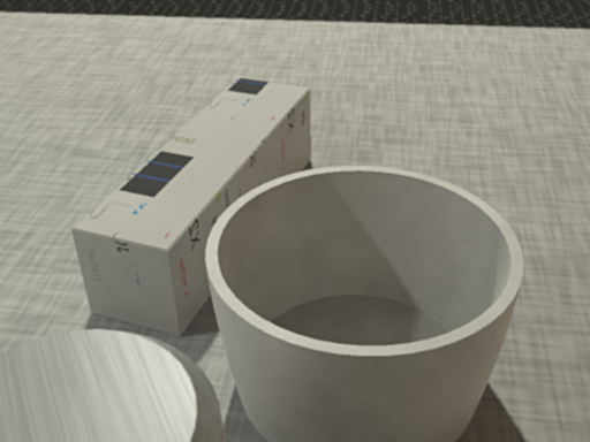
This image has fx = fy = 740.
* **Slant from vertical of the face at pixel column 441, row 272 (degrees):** 8
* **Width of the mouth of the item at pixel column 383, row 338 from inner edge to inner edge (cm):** 11
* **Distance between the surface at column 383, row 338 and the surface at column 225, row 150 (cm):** 13
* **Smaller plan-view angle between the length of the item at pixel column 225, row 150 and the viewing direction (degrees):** 22
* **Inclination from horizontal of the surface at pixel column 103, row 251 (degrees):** 90
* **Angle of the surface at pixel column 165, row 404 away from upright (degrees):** 90
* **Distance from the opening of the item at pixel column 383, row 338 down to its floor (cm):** 6
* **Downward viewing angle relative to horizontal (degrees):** 34
